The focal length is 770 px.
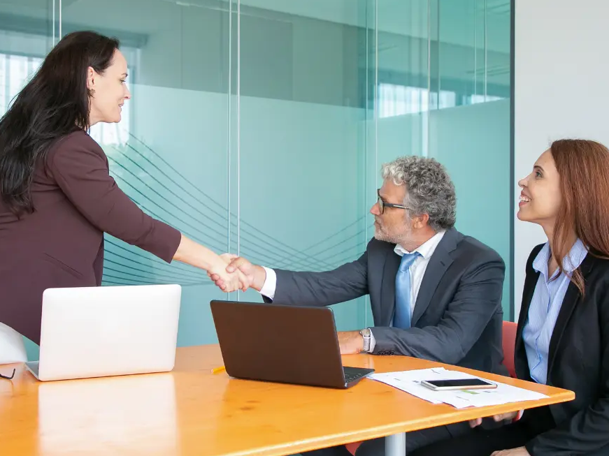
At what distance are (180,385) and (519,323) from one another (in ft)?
3.47

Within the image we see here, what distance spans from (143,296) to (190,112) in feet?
6.41

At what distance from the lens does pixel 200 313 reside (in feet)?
12.2

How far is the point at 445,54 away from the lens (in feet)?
15.5

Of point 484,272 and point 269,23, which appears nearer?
point 484,272

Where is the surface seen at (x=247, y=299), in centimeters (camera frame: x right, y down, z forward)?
(-30, 37, 397)

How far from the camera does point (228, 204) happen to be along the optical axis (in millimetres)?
3852

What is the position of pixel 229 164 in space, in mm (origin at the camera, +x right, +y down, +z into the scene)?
(-374, -318, 3842)

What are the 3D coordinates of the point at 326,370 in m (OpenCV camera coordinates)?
(0.05, 0.33, 1.79)

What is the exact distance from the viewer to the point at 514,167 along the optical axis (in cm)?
483

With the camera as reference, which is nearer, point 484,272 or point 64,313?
point 64,313

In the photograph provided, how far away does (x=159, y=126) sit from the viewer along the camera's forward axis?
3603mm

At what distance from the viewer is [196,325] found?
3712 mm

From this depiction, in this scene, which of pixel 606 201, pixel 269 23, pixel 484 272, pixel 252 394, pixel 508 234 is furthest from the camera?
pixel 508 234

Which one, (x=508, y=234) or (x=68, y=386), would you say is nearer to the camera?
(x=68, y=386)

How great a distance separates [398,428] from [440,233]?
4.52 feet

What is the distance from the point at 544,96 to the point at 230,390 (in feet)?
11.3

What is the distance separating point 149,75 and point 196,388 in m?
2.15

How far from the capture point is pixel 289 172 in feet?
13.3

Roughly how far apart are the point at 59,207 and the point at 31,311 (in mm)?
310

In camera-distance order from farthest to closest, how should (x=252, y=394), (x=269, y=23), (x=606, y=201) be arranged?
(x=269, y=23)
(x=606, y=201)
(x=252, y=394)

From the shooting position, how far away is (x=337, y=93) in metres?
4.23

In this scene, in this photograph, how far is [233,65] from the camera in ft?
12.7
